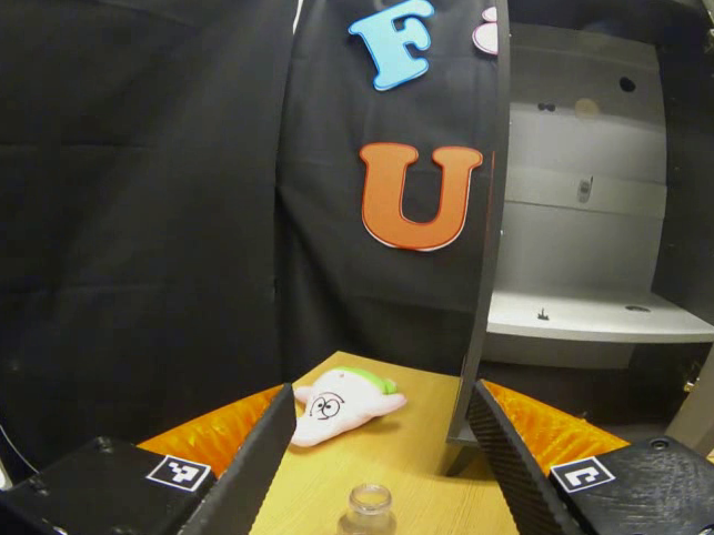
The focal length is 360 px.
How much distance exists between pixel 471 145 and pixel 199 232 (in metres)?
0.718

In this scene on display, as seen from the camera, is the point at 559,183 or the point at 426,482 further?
the point at 559,183

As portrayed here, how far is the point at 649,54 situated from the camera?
40.4cm

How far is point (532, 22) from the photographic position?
47.2 cm

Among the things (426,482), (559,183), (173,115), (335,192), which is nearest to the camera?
(426,482)

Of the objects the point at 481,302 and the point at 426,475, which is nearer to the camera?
the point at 481,302

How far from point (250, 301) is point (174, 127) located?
562mm

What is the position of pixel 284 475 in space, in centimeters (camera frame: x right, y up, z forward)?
(-12.1, -36.9, 45.9)

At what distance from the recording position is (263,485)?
0.324 feet

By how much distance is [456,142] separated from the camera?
2.610 feet

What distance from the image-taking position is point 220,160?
0.816 meters

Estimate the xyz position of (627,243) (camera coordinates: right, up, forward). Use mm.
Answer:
(496, 39, 515)

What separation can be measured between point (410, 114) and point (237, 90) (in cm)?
46.4

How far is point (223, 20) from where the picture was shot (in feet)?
2.211

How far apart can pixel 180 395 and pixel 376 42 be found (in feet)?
4.139

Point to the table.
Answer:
(443, 510)

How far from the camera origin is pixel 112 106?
591 millimetres

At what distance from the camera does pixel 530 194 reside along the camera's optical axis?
569 millimetres
